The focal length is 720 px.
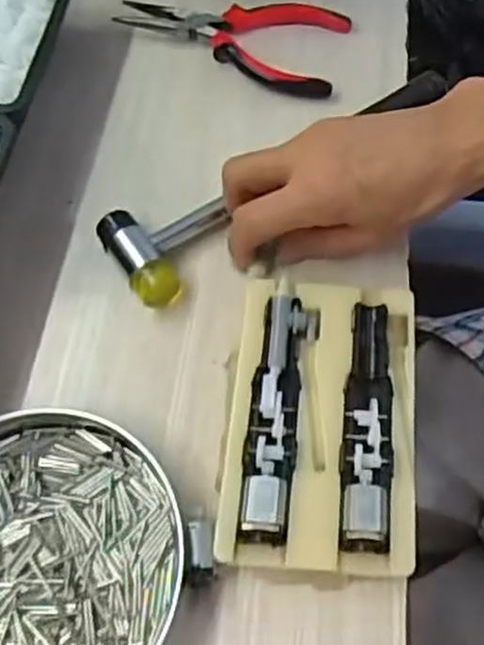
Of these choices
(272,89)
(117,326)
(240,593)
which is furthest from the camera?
(272,89)

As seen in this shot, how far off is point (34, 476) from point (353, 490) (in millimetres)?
153

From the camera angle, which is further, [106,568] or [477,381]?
[477,381]

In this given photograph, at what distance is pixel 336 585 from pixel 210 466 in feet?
0.267

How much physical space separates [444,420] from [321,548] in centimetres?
15.2

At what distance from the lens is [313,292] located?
385 millimetres

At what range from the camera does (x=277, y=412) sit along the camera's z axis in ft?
1.180

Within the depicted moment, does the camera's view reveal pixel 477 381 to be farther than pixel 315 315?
Yes

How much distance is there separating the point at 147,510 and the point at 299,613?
8.4cm

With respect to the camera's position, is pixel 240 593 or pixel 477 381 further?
pixel 477 381

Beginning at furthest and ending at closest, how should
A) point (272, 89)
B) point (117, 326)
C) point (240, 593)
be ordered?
point (272, 89) > point (117, 326) > point (240, 593)

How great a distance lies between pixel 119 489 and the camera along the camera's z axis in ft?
1.205

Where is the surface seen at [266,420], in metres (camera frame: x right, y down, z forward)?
(0.013, 0.046, 0.359)

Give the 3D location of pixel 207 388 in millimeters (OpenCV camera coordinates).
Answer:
(-17, 33, 392)

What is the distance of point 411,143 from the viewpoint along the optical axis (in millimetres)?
345

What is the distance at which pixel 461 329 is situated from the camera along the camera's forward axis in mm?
482

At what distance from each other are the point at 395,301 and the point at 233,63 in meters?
0.207

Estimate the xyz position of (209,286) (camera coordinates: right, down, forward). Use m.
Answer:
(-0.018, -0.022, 0.414)

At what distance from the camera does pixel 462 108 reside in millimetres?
353

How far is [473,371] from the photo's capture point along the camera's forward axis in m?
0.452

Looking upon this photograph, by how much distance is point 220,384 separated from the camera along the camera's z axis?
392 millimetres

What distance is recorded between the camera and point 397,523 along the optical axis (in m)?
0.340

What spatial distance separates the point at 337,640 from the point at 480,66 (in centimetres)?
57.1
